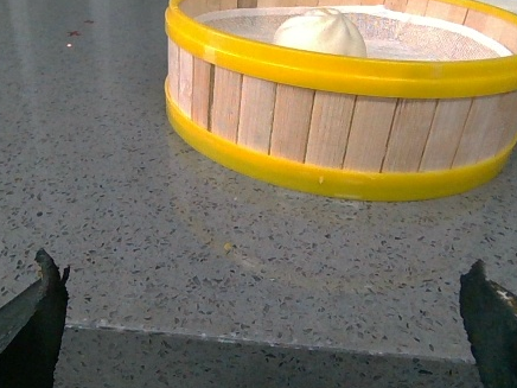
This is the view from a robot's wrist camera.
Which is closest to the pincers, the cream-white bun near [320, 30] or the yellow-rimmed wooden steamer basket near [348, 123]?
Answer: yellow-rimmed wooden steamer basket
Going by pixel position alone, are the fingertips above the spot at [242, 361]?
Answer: yes
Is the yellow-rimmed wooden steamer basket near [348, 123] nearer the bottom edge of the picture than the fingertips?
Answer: no
